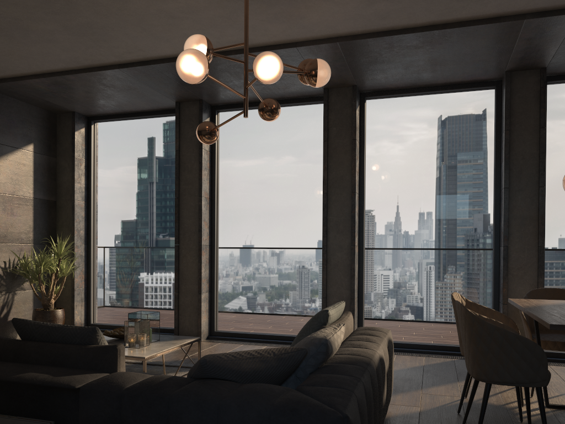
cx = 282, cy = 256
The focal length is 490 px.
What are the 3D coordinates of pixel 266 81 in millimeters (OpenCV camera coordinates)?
(-96, -1071, 2980)

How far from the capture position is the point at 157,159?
6.58m

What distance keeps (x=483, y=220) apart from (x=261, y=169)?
8.81ft

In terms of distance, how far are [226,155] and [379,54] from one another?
95.0 inches

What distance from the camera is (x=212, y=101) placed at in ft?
20.1

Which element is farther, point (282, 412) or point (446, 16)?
point (446, 16)

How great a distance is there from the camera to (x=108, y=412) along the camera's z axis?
194 centimetres

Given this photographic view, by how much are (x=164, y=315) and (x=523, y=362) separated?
15.9ft

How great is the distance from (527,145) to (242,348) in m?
3.77

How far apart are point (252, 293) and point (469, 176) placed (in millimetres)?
2918

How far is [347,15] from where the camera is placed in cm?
397

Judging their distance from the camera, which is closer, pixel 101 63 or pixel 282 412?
pixel 282 412

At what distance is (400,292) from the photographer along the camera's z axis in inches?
222

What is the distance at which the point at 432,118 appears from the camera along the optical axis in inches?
217

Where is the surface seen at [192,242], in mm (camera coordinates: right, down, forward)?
(-1128, -177, 6133)

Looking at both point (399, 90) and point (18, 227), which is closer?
point (399, 90)

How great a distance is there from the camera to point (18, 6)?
152 inches

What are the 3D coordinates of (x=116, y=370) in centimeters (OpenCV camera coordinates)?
(-77, 52, 224)

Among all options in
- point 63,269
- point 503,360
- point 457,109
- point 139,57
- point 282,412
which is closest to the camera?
point 282,412

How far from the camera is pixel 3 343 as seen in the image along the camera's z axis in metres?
2.43

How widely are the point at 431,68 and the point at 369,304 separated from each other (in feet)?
8.69

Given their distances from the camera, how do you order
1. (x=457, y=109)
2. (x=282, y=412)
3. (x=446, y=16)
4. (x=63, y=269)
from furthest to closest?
(x=63, y=269)
(x=457, y=109)
(x=446, y=16)
(x=282, y=412)

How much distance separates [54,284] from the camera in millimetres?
6059
